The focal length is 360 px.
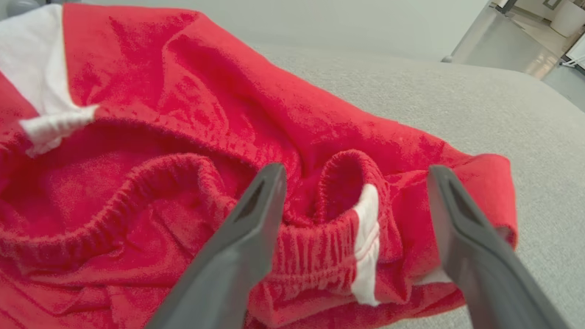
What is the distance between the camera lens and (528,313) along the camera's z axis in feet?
0.196

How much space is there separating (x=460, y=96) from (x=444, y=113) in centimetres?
8.5

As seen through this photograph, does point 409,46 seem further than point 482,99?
Yes

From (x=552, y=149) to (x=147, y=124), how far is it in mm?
566

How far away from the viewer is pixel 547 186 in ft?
1.327

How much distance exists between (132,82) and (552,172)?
499mm

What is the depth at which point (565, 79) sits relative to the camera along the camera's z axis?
2623mm

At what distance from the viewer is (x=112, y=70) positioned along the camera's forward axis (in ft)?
0.506

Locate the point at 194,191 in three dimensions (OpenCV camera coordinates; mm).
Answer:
(-34, 10, 136)

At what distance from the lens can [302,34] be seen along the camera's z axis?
0.785m

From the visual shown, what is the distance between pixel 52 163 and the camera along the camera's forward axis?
0.139 meters

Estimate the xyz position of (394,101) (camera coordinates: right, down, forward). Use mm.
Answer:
(117, -71, 398)

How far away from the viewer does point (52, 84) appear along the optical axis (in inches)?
5.55

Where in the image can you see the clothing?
[151,175]

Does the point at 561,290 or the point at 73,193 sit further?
the point at 561,290

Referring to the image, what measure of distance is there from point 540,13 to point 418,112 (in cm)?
430.4

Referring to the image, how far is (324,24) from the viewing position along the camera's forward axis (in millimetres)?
785

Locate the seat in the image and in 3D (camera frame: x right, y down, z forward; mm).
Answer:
[571, 234], at (304, 78, 359)

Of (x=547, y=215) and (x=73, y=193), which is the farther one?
(x=547, y=215)
